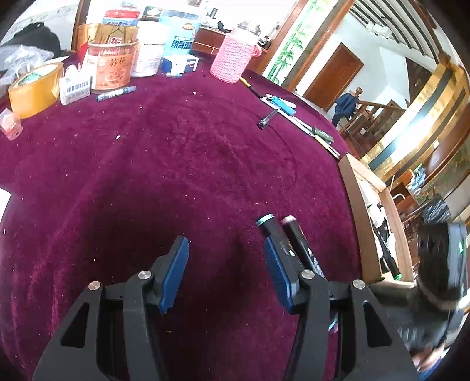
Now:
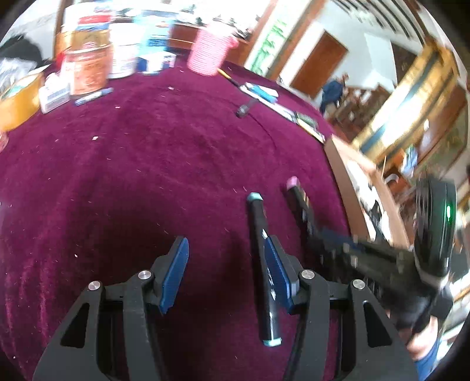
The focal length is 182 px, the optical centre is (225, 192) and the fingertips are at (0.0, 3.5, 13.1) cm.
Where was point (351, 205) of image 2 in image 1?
[362, 223]
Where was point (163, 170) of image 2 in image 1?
[187, 177]
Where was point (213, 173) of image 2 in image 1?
[236, 183]
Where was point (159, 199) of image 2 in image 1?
[183, 206]
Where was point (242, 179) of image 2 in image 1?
[262, 191]
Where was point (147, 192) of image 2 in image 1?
[171, 198]
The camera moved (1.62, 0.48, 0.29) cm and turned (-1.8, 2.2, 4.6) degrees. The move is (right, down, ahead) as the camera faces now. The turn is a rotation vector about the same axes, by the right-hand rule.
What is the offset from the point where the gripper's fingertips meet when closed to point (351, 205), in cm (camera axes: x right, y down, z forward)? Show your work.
Same point in image 1: (362, 223)
Lens distortion: too large to triangulate
Estimated depth ≈ 25.4 cm
Right of the camera ≈ 21.4 cm
Down from the camera ≈ 2.2 cm
Offset = (right, down, depth) − fingertips = (21.4, 2.2, 25.4) − (0.0, 3.5, 13.1) = (21.4, -1.3, 12.3) cm
Would the fingertips close on that exact spot? no
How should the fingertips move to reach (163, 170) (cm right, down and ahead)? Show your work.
Same point in image 1: (187, 177)
Lens distortion: too large to triangulate
Estimated depth ≈ 17.2 cm
Right of the camera ≈ -6.2 cm
Down from the camera ≈ -2.2 cm
Offset = (right, down, depth) − fingertips = (-6.2, -2.2, 17.2) − (0.0, 3.5, 13.1) = (-6.2, -5.7, 4.1) cm
Would the fingertips close on that exact spot? no
